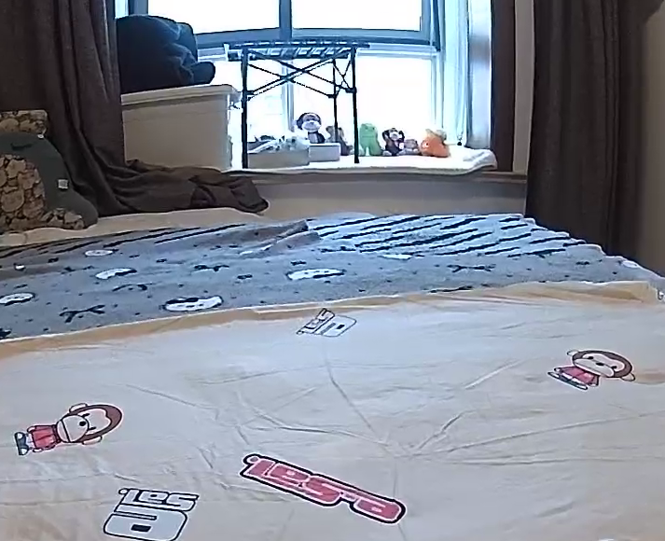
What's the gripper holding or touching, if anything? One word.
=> Nothing
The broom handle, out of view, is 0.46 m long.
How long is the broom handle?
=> 0.46 m
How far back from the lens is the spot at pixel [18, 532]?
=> Roughly 14.6 inches.
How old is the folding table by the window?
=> Can't tell from a photo
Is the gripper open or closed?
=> I can't tell, since no gripper is visible in the frame.
